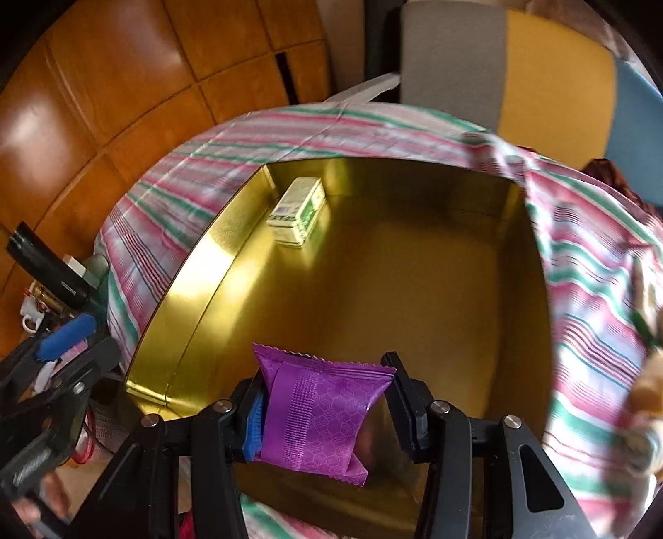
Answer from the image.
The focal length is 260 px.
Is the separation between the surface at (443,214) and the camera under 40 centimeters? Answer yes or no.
Yes.
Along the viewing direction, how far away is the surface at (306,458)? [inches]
It's roughly 3.1 inches from the lens.
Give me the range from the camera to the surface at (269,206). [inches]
The depth is 11.4 inches.
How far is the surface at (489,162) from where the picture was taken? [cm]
Roughly 25.1 centimeters from the viewpoint.
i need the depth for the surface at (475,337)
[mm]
166 millimeters from the camera.
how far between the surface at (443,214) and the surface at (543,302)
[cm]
About 14.4 centimeters, straight-line.
